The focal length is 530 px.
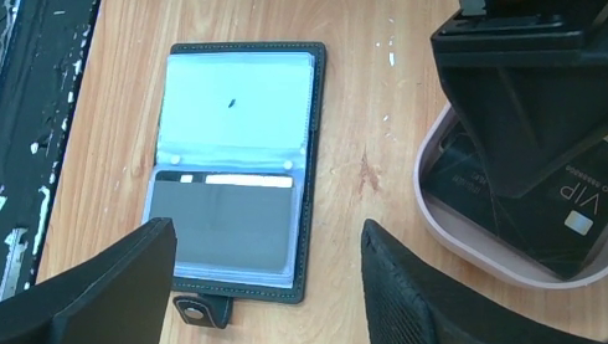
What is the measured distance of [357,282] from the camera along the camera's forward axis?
29.6 centimetres

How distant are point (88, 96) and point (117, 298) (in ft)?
0.967

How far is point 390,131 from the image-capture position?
31.6cm

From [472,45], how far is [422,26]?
16.4 centimetres

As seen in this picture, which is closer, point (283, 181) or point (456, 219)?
point (456, 219)

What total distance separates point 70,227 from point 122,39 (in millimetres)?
135

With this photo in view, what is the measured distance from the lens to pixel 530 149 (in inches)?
7.63

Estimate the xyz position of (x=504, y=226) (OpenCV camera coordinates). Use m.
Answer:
(0.102, 0.028, 0.277)

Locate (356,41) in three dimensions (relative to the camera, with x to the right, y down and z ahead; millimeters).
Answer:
(33, -82, 335)

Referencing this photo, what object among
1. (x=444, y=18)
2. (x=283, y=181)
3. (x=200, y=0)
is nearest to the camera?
(x=283, y=181)

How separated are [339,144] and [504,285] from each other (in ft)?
0.387

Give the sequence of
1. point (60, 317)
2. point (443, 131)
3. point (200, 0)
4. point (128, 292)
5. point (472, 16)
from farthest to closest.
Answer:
point (200, 0), point (443, 131), point (472, 16), point (128, 292), point (60, 317)

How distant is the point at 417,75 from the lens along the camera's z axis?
32.2cm

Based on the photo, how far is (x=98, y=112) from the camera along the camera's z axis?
35.6cm

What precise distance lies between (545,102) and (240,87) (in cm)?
19.3

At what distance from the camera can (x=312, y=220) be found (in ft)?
1.015

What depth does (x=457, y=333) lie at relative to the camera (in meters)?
0.073

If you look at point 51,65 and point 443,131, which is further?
point 51,65

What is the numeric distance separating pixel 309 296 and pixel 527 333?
0.232 m

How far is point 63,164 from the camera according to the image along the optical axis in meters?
0.351

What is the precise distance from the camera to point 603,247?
0.861 feet

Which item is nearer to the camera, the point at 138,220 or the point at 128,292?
the point at 128,292

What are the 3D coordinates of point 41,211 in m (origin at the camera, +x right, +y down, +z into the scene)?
(-0.173, 0.026, 0.344)
